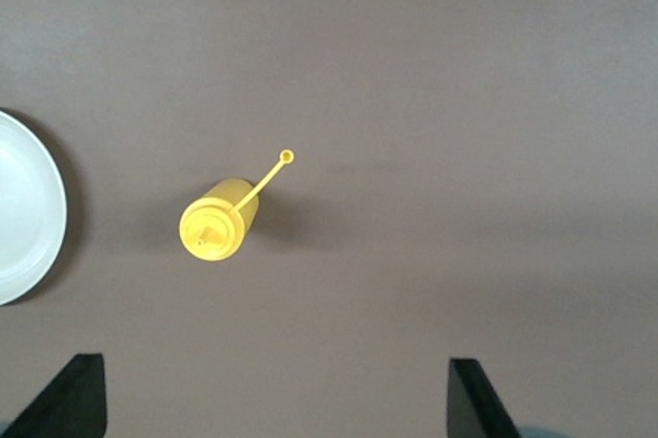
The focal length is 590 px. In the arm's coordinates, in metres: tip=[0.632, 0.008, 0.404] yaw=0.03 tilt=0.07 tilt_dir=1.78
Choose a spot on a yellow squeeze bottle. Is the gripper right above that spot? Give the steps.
Yellow squeeze bottle: at (214, 224)
Where the gripper would land: (310, 198)
Gap right in the picture ≈ -0.068 m
Gap up in the picture ≈ -0.001 m
Picture right, in the arm's axes = (cos(yaw), sin(yaw)) = (cos(0.03), sin(0.03)) = (1.000, 0.030)
Picture up, in the arm's axes = (-sin(yaw), cos(yaw)) = (-0.030, 1.000)
Move = gap right × picture right + gap up × picture up = -0.068 × (1.000, 0.030) + (-0.001) × (-0.030, 1.000) = (-0.068, -0.003) m
Target = tip + move = (0.632, 0.008) + (-0.068, -0.003) = (0.564, 0.005) m
Length of the move = √((-0.068)² + (-0.003)²) = 0.068 m
Lined up (within 0.02 m)? 0.068 ≥ 0.02, so no
